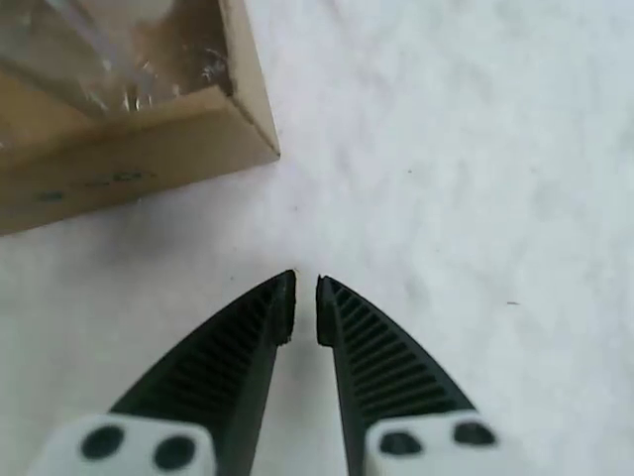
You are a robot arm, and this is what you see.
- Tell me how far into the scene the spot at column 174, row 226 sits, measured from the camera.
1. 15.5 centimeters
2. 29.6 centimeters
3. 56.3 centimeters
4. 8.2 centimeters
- 1
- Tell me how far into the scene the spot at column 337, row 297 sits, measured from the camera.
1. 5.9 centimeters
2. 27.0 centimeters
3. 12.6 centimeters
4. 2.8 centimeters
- 3
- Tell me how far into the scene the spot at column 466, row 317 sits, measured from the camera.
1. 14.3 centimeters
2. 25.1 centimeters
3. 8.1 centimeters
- 1
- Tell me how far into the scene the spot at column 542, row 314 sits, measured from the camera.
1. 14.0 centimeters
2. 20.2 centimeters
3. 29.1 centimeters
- 1
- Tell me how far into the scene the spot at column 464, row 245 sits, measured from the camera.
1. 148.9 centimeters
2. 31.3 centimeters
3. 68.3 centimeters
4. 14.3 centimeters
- 4
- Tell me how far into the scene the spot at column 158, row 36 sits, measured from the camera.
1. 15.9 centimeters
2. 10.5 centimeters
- 1
